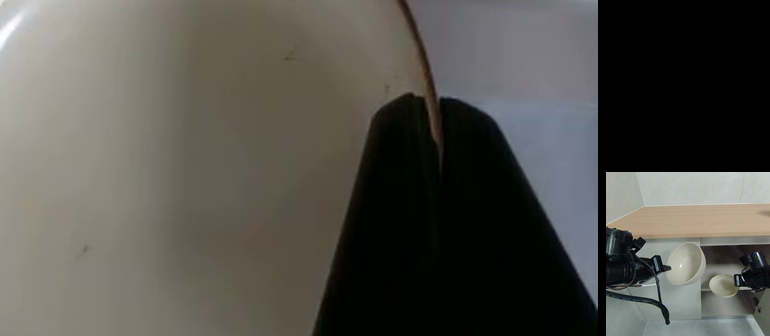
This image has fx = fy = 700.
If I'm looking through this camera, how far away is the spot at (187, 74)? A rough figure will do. Around 0.16 meters
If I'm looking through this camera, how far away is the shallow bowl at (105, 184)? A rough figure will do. Around 0.17 meters
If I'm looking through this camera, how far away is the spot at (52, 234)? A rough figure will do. Around 0.17 meters
